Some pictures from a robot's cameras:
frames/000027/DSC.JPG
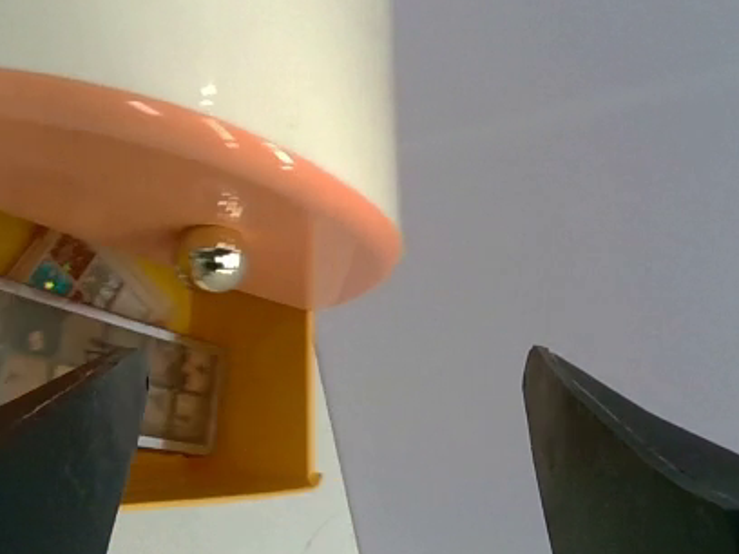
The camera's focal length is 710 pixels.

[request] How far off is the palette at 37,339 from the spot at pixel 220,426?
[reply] 10.0 cm
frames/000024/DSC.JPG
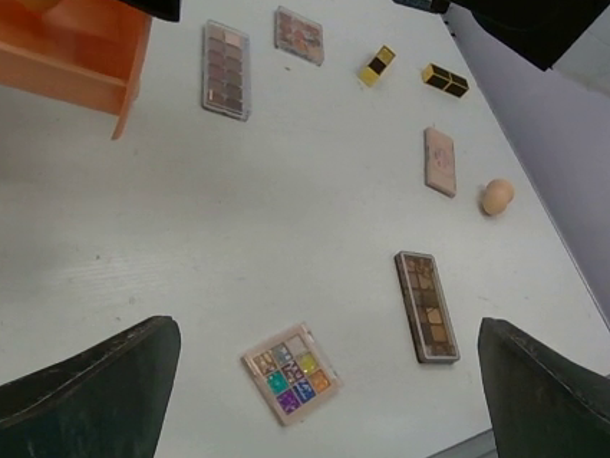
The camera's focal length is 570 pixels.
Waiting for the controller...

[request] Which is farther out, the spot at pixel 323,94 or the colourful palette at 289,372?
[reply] the spot at pixel 323,94
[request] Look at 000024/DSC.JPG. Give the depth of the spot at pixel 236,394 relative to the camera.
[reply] 46.7 cm
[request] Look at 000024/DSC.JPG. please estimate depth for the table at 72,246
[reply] 46.7 cm
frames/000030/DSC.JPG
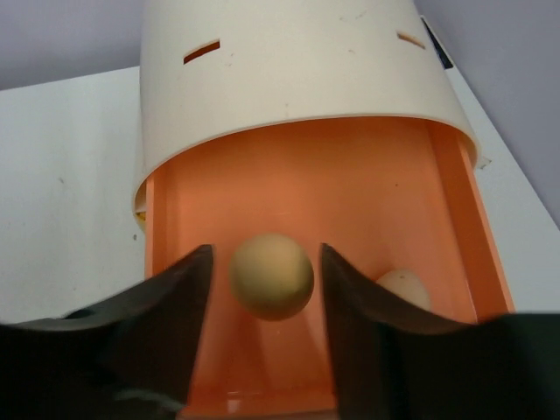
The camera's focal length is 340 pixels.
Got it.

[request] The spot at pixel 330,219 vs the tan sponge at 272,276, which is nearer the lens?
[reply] the tan sponge at 272,276
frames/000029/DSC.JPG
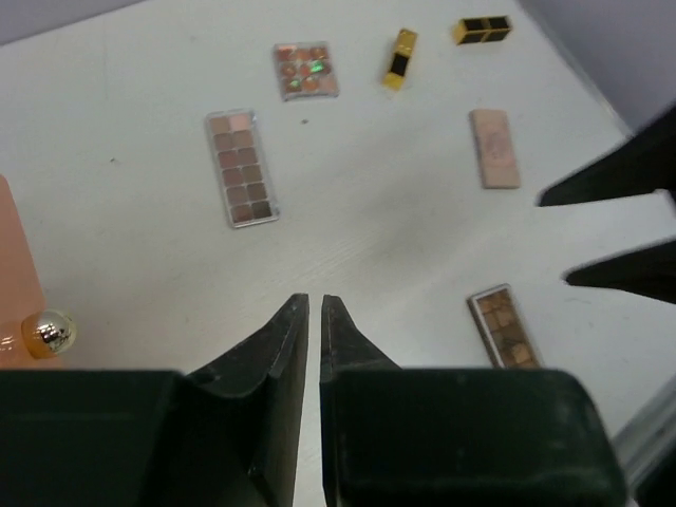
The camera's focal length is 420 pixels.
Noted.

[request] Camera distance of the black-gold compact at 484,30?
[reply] 53.7 cm
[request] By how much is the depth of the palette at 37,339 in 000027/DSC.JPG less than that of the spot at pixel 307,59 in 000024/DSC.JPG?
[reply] 48.5 cm
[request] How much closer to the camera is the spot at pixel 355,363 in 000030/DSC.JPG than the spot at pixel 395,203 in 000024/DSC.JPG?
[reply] 60.3 cm
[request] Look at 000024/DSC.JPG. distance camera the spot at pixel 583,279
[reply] 81.2 cm
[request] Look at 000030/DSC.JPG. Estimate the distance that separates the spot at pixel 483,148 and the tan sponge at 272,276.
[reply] 43.5 cm
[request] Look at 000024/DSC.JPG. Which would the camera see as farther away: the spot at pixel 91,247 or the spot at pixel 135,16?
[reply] the spot at pixel 91,247
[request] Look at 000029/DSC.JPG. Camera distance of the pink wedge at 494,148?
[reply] 50.6 cm
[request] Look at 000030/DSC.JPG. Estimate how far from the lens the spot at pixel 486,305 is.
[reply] 19.2 cm
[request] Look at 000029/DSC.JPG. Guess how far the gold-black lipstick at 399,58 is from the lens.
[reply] 49.7 cm
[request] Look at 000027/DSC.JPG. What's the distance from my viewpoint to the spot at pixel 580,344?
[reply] 52.1 cm
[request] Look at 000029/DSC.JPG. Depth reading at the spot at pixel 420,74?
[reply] 52.4 cm
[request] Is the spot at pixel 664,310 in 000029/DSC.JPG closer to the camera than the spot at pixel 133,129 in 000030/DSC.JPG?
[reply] no
